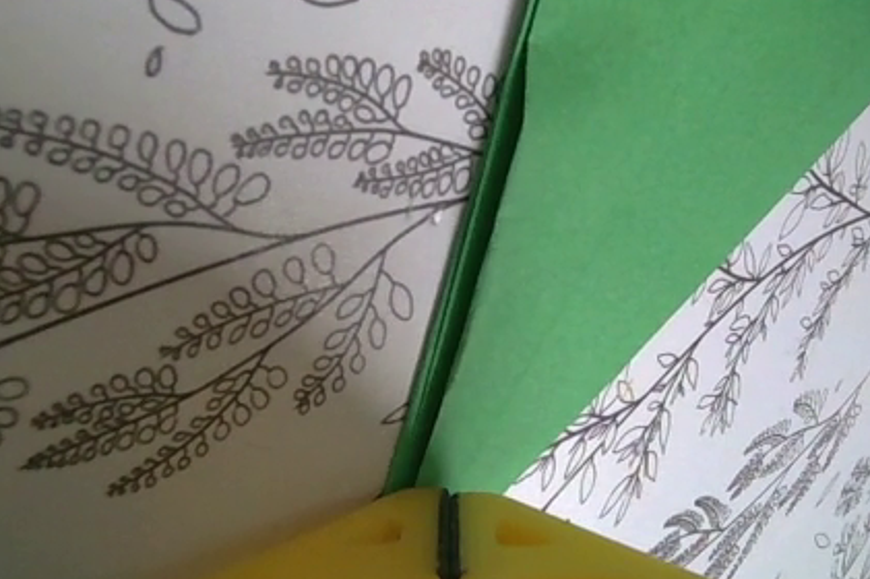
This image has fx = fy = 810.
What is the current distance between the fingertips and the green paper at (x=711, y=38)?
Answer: 7.0 cm
